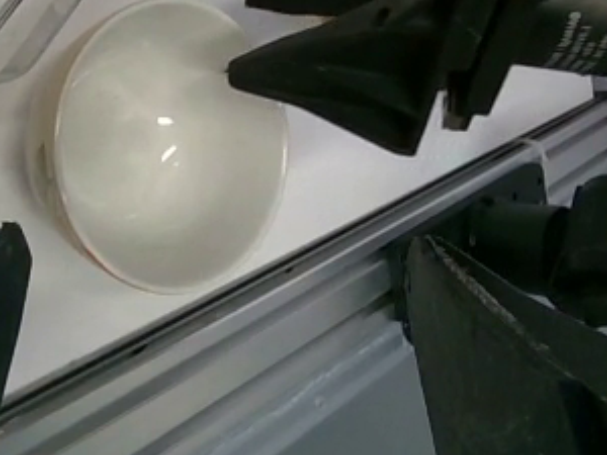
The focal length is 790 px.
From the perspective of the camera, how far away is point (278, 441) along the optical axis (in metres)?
0.452

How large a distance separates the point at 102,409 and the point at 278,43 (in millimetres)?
187

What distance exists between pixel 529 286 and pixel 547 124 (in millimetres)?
210

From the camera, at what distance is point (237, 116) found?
1.191 ft

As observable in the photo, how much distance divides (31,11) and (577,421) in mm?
301

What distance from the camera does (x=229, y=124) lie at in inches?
14.42

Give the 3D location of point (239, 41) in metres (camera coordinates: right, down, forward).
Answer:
(-0.027, -0.080, 0.333)

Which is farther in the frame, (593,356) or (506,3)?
(506,3)

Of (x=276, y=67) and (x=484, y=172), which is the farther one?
(x=484, y=172)

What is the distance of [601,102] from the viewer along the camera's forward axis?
0.752 m

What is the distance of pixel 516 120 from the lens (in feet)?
2.087

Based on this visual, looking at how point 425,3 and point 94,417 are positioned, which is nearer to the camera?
point 425,3

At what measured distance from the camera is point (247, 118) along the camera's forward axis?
0.359 meters

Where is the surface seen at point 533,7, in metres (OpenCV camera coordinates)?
(0.073, -0.070, 0.251)

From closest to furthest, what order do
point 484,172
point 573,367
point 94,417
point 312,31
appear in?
point 573,367, point 312,31, point 94,417, point 484,172

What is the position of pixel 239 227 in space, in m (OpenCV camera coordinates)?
(-0.028, -0.001, 0.350)

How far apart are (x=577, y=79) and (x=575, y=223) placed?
10.24 inches

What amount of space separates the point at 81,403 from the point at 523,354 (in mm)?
297

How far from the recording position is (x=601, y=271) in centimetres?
47.4

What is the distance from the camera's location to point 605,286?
0.480 metres

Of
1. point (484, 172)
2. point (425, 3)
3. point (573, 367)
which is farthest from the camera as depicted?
point (484, 172)

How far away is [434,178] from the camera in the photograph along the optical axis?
555mm

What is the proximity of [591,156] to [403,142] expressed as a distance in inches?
18.70
